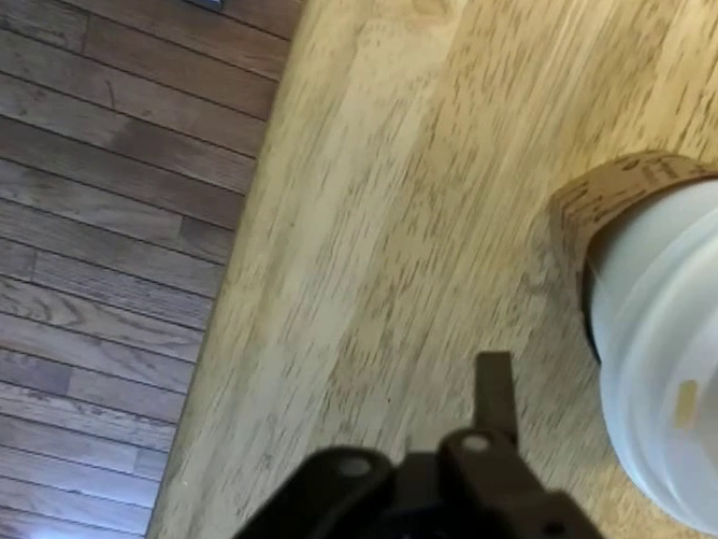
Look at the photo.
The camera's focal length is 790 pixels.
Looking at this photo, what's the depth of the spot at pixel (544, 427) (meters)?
Around 0.292 m
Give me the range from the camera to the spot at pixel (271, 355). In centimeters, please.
Around 28.6 cm
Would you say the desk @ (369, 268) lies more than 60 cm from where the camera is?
No
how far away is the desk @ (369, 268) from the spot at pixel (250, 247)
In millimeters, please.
Around 40 mm
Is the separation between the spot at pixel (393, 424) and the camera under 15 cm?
No
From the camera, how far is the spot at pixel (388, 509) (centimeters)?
Around 11.4 cm
